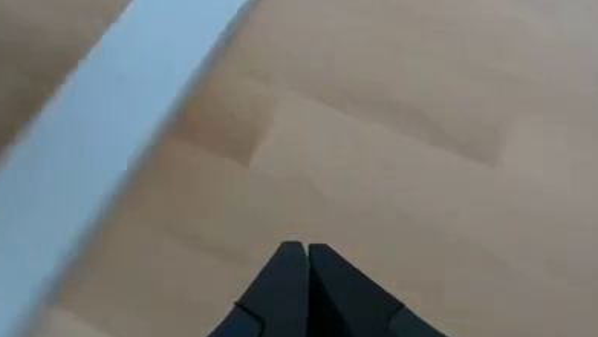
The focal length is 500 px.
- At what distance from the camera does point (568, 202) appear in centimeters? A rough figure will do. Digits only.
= 22
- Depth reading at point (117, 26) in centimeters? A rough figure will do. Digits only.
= 25
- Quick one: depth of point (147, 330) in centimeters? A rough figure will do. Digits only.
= 19
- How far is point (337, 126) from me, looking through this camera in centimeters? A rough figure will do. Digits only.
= 23
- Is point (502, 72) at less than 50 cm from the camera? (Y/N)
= Y.
